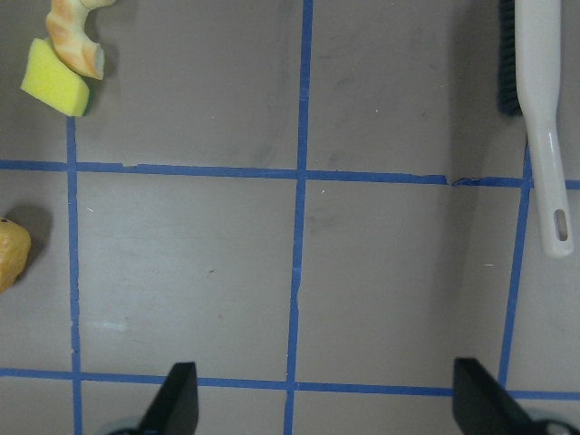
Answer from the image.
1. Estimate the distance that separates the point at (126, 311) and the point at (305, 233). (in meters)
0.219 meters
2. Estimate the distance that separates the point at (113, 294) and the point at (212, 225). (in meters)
0.137 meters
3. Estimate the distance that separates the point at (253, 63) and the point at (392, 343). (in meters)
0.338 meters
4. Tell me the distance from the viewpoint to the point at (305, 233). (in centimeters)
45.3 centimeters
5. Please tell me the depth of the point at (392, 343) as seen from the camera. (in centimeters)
47.0 centimeters
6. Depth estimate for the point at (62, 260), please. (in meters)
0.461 meters
